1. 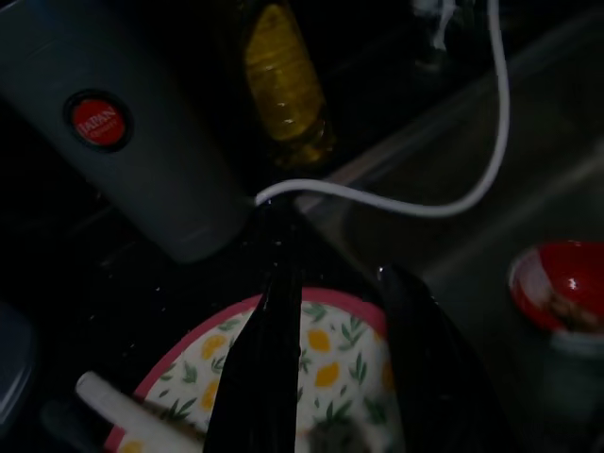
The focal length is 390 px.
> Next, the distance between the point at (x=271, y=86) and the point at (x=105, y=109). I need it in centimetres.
17.8
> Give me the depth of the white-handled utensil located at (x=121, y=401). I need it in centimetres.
26.0
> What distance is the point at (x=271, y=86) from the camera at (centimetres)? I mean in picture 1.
40.4
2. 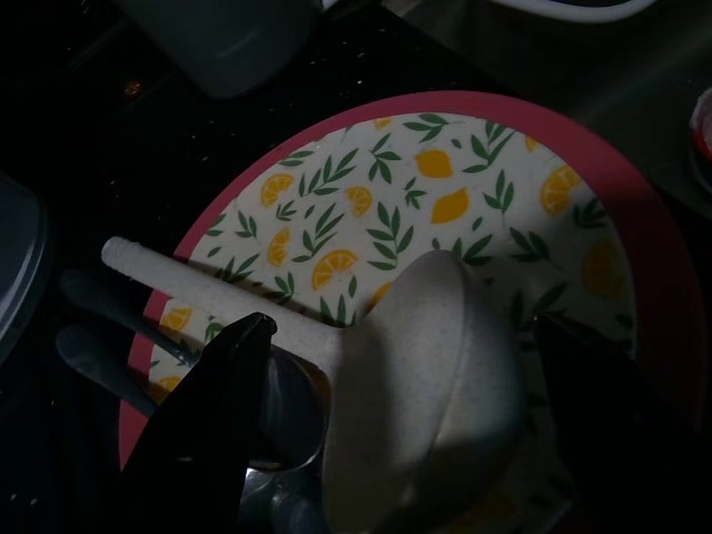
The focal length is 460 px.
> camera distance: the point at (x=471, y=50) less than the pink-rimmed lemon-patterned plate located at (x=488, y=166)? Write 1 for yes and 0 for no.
0
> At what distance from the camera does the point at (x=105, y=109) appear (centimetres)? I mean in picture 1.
27.7
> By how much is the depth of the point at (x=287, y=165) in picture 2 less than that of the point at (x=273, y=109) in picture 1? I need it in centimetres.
18.3
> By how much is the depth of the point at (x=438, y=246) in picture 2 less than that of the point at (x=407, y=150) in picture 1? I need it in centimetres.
26.3
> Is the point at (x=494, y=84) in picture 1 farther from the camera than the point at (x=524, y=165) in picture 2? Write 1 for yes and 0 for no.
1
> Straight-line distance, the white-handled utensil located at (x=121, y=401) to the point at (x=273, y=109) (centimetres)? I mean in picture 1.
30.6
